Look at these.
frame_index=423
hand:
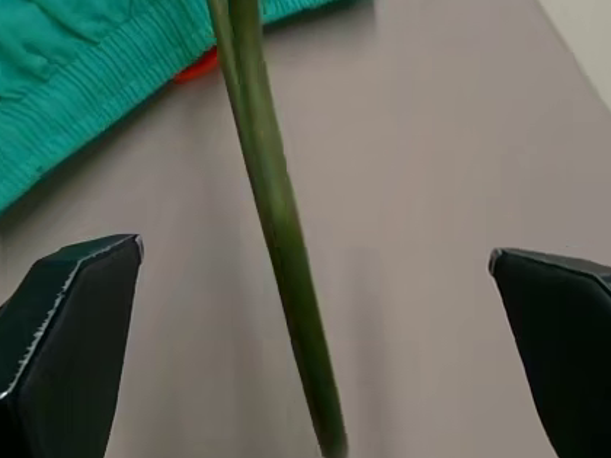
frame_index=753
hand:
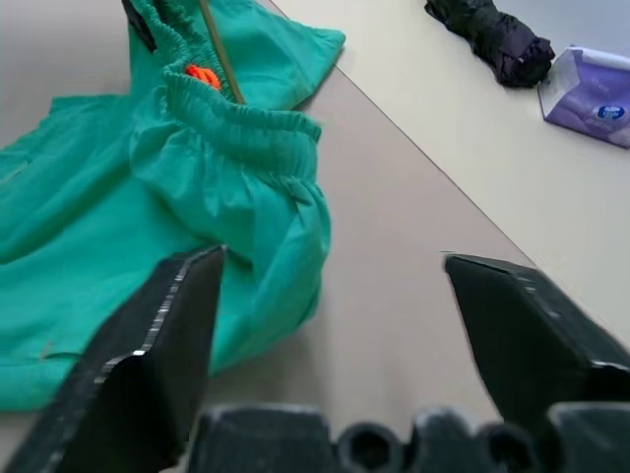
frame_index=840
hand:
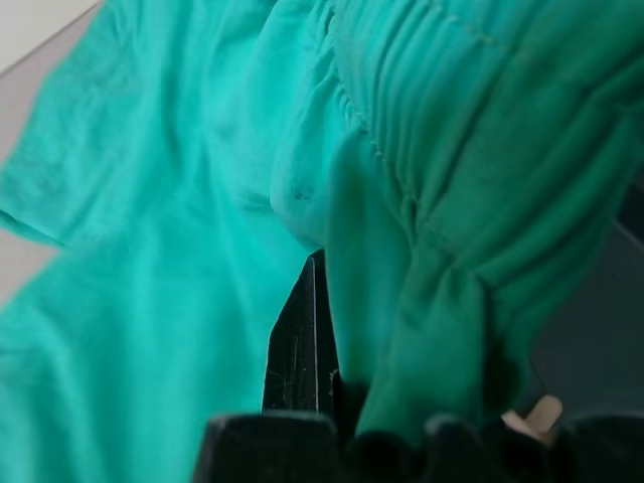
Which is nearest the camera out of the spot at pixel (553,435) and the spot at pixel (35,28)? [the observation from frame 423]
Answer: The spot at pixel (553,435)
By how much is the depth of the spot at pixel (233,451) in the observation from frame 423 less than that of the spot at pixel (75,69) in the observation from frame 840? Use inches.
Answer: 3 inches
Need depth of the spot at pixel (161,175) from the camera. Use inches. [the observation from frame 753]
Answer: 7 inches
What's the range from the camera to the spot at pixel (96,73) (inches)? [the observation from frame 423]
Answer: 8 inches
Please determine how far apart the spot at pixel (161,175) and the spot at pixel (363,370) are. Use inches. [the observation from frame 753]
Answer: 6 inches
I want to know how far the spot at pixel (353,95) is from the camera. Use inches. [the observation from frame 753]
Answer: 17 inches
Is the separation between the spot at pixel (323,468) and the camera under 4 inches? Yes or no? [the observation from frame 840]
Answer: Yes
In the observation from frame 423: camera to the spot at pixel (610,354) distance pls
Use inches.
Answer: 3 inches
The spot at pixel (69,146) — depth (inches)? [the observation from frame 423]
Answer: 8 inches
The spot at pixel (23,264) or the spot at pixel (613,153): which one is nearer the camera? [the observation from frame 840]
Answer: The spot at pixel (613,153)
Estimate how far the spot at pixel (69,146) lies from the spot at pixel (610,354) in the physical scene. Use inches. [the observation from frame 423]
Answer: 7 inches
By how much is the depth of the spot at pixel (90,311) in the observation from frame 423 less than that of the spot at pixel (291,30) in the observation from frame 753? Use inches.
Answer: 13 inches
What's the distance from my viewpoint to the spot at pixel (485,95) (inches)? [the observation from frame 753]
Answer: 19 inches
